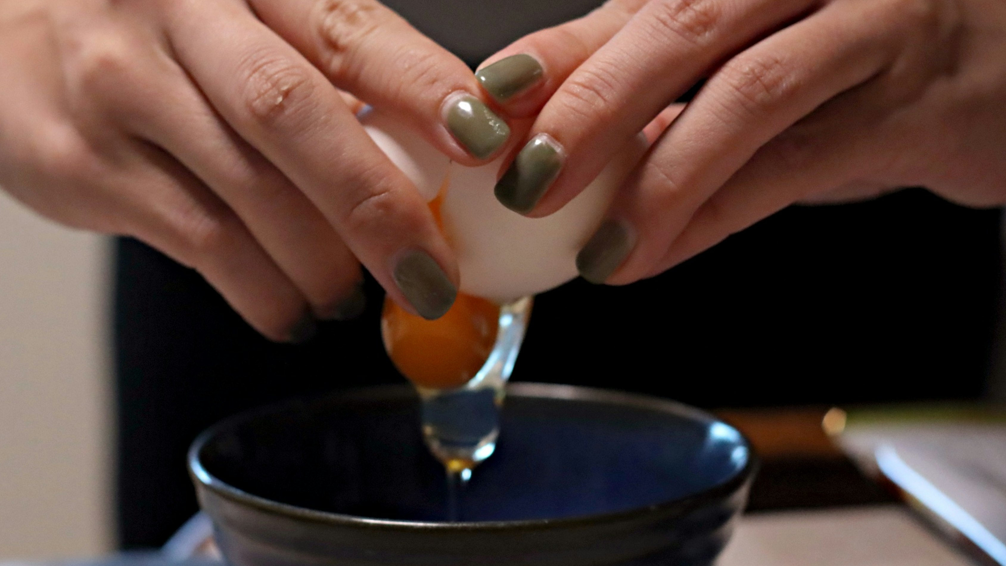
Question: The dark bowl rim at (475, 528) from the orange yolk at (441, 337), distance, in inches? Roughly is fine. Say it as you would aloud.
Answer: Two inches

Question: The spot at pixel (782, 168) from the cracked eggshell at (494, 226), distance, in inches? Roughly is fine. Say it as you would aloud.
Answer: Three inches

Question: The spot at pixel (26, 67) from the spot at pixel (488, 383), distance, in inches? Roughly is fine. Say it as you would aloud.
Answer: Six inches

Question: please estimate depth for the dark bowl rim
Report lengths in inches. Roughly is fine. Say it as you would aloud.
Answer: Fourteen inches

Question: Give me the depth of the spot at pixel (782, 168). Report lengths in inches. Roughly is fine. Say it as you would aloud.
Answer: Sixteen inches

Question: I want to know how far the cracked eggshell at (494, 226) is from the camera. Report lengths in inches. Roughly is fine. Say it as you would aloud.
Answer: Fifteen inches

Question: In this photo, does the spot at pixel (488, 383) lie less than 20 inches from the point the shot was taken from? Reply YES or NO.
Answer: YES

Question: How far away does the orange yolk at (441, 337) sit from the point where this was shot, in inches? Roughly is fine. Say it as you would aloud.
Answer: Fifteen inches

